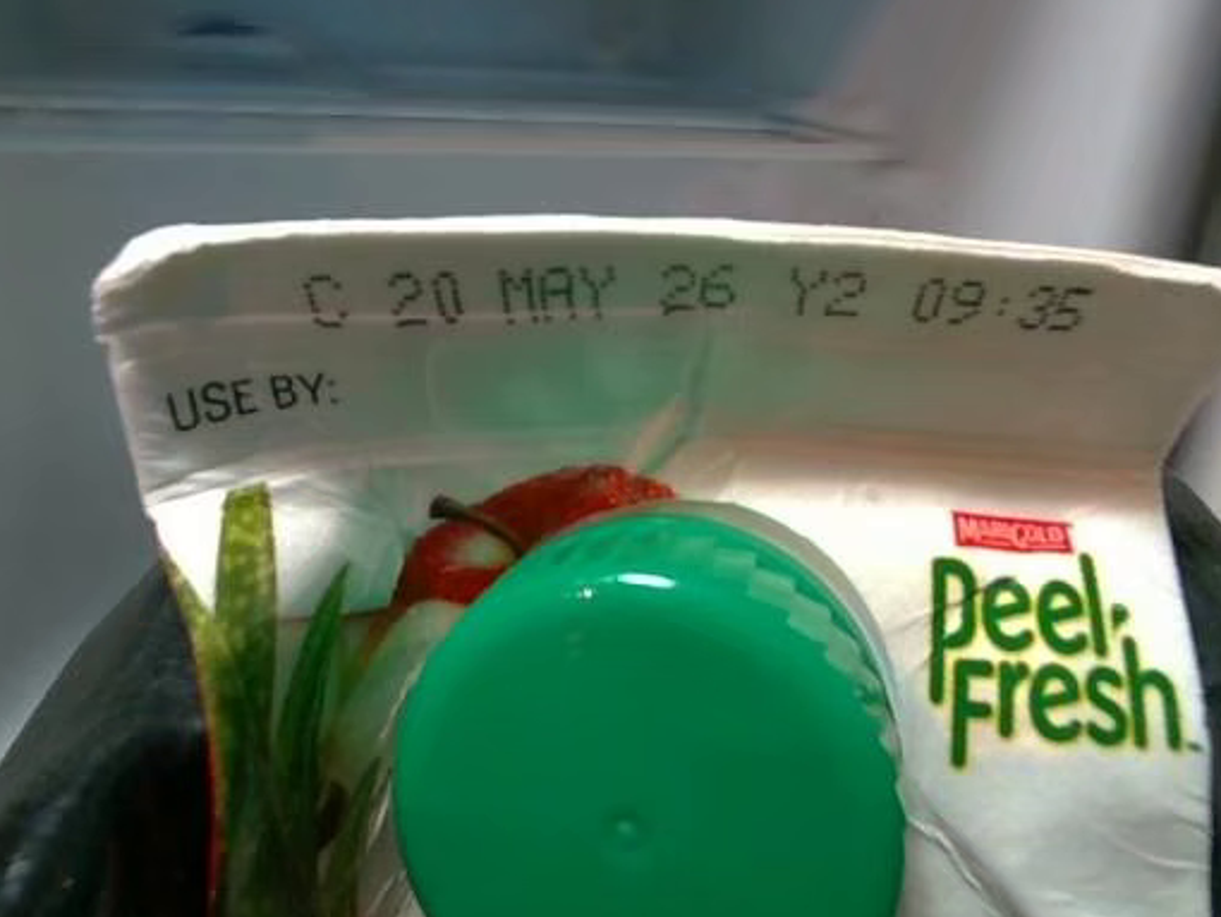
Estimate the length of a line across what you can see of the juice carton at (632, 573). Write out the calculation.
Physical size ≈ 6.7 cm
Endpoints: (168, 573), (1174, 573)
Size in pixels = 1174 − 168 = 1006 px
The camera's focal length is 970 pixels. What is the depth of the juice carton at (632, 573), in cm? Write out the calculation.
Distance from the camera = focal length × physical size ÷ size in pixels = 970 × 6.7 ÷ 1006 = 6.5 cm
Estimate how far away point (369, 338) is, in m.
0.064
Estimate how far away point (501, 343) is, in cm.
6.6
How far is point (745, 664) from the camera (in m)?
0.058
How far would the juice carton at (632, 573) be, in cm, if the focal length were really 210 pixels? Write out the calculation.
Distance from the camera = focal length × physical size ÷ size in pixels = 210 × 6.7 ÷ 1006 = 1.4 cm
